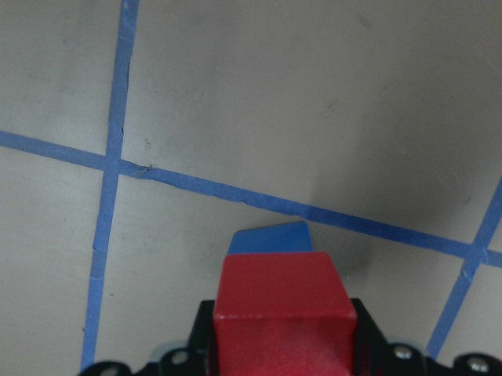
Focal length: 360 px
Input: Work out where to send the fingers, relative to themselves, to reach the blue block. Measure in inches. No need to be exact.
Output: Right by 0 in, then up by 1 in, then forward by 2 in.
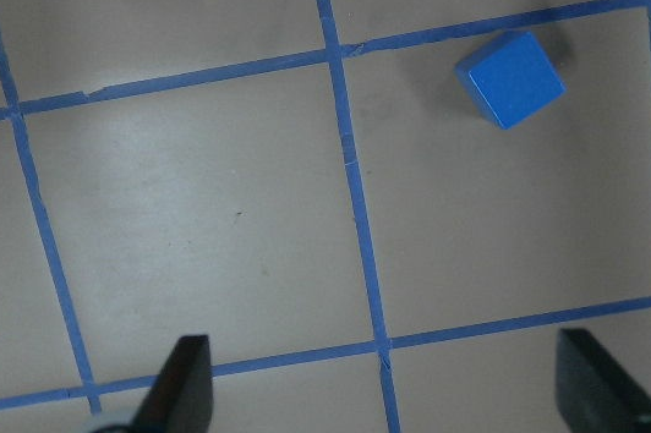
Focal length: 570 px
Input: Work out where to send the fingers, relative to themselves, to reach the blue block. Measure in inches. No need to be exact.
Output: Right by 4 in, then up by 3 in, then forward by 9 in.
